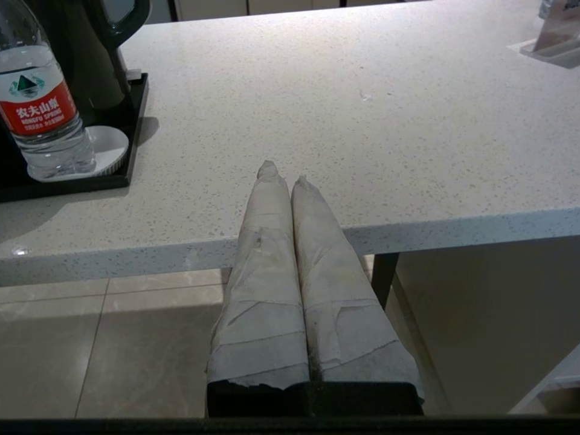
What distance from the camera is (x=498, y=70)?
0.480 metres

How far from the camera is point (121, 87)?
17.14 inches

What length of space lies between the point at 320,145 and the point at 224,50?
0.294 m

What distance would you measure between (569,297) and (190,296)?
102.4 centimetres

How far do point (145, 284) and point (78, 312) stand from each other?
23.4 cm

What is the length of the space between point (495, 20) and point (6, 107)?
64.2 cm

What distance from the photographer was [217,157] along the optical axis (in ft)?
1.217

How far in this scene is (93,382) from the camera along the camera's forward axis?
42.59 inches

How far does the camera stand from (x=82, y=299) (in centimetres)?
127.4

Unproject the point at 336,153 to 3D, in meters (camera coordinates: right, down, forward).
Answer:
(0.043, -0.059, 0.369)

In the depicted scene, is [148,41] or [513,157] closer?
[513,157]

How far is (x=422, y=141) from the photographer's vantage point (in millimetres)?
379

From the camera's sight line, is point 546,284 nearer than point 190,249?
No

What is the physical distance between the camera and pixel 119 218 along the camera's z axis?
312 mm

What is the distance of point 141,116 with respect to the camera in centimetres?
42.9

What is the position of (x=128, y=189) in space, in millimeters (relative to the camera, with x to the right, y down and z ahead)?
(-146, -26, 341)

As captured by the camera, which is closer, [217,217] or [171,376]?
[217,217]

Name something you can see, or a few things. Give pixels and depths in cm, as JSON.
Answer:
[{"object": "bottle", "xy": [36, 103], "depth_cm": 29.8}]
